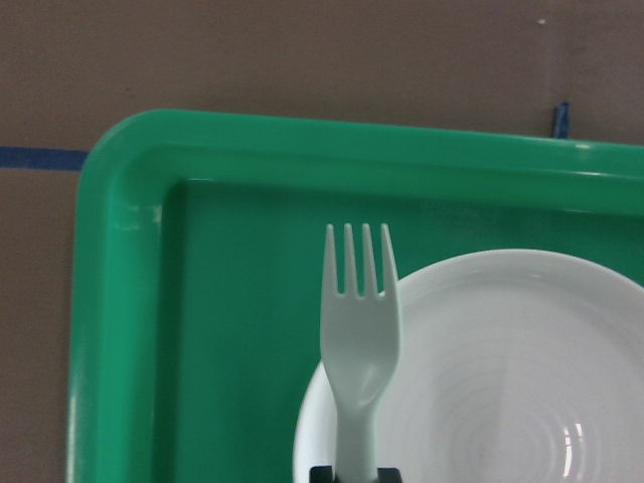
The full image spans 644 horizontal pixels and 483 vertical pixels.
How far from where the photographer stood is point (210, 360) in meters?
0.214

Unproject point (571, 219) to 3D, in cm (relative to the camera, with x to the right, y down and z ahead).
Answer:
(11.3, -1.1, 21.3)

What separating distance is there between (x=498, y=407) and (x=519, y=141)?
11.8 cm

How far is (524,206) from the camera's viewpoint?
8.36 inches

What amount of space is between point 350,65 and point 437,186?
69 millimetres

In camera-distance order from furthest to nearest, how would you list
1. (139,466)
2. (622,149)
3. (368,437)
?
1. (139,466)
2. (622,149)
3. (368,437)

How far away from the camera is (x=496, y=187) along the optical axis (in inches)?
7.79

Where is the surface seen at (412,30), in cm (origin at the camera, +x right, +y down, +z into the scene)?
(4.1, -9.9, 21.6)

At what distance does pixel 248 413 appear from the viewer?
0.703 feet

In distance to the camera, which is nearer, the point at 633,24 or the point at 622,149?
the point at 622,149

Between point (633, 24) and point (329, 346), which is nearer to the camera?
point (329, 346)

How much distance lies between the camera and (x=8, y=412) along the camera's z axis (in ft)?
0.716

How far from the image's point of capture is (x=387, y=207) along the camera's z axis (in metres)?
0.212

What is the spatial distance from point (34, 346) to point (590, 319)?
0.253 m

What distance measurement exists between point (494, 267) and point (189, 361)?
141mm

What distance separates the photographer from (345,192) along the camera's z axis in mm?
211

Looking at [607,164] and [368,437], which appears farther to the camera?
[607,164]

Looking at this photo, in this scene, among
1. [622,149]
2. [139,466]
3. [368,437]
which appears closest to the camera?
[368,437]

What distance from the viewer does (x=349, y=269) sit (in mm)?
173

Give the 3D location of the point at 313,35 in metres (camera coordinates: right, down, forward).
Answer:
(-0.004, -0.096, 0.215)

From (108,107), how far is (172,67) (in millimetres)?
35

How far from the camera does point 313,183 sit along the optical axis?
0.208 m

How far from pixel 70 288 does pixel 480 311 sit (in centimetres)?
18.7
